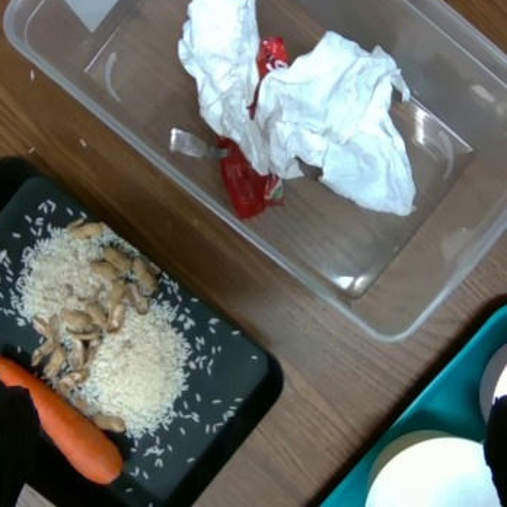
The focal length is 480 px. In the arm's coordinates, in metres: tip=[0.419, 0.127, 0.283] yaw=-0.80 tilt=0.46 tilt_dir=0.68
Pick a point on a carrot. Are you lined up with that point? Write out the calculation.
Carrot: pixel (89, 449)
Where the gripper would land: (246, 288)
Gap right in the image ≈ -0.118 m
Gap up in the image ≈ -0.123 m
Image right, in the arm's axes = (cos(yaw), sin(yaw)) = (cos(-0.80), sin(-0.80)) = (0.697, -0.717)
Image up, in the arm's axes = (-sin(yaw), cos(yaw)) = (0.717, 0.697)
Move = gap right * image right + gap up * image up = -0.118 * (0.697, -0.717) + (-0.123) * (0.717, 0.697) = (-0.170, -0.001) m
Target = tip + move = (0.419, 0.127) + (-0.170, -0.001) = (0.249, 0.126) m
Distance to move = sqrt((-0.170)^2 + (-0.001)^2) = 0.170 m
Lined up (within 0.02 m)? 0.170 >= 0.02, so no
